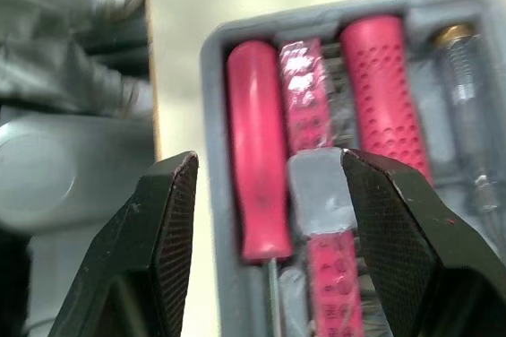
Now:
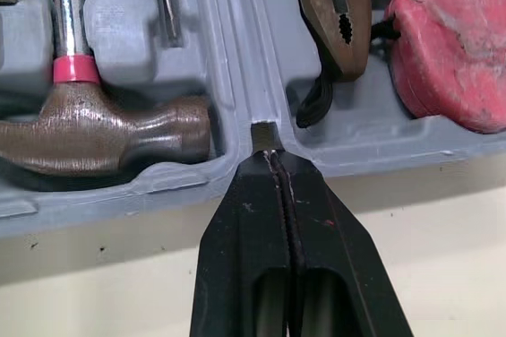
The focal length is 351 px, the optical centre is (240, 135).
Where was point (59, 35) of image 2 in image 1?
out of view
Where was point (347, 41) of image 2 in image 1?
out of view
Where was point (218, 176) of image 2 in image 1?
out of view
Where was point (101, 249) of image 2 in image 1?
out of view
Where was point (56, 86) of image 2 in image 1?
out of view
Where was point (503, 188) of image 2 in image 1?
out of view
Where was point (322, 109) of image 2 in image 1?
out of view
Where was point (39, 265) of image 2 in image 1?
out of view
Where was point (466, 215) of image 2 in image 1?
out of view
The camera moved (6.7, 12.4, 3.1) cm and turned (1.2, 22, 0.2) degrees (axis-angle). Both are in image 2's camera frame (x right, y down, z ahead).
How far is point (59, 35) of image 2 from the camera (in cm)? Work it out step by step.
Same point in image 1: out of view, so can't triangulate
Depth by eye: about 10.0 cm
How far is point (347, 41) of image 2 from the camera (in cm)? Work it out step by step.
Same point in image 1: out of view, so can't triangulate
Depth by eye: about 11.7 cm
